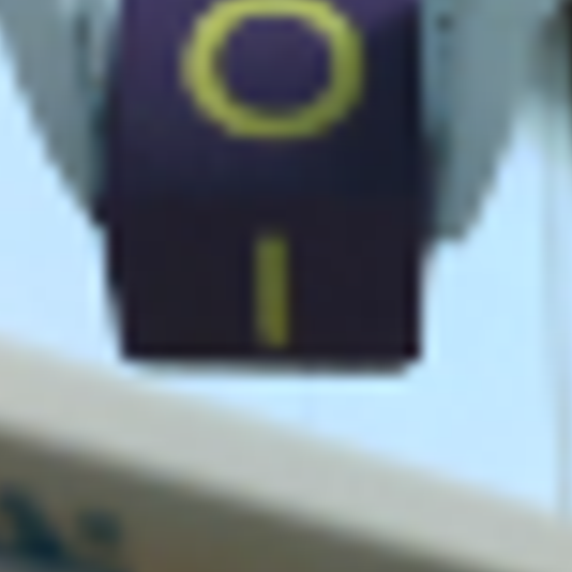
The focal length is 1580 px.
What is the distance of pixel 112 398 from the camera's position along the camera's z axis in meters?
0.28

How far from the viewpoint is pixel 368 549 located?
296 millimetres

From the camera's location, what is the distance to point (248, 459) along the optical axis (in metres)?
0.29

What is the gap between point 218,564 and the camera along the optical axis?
303 mm

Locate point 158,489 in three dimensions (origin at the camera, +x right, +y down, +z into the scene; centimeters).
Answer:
(-2.2, 3.5, 28.3)

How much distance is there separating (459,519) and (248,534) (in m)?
0.04

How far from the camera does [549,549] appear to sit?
307mm

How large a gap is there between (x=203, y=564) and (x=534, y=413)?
0.15 meters

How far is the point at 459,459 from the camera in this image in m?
0.41

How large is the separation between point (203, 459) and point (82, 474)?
21 mm

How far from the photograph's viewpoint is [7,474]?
282mm

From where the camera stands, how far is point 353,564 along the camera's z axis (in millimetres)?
300

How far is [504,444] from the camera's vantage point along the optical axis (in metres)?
0.41

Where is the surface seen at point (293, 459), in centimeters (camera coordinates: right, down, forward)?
(0.1, 3.1, 29.1)

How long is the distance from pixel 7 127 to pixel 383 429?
12.0 centimetres

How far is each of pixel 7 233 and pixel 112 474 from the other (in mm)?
114

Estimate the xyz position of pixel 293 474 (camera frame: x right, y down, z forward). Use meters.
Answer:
(0.001, 0.034, 0.290)
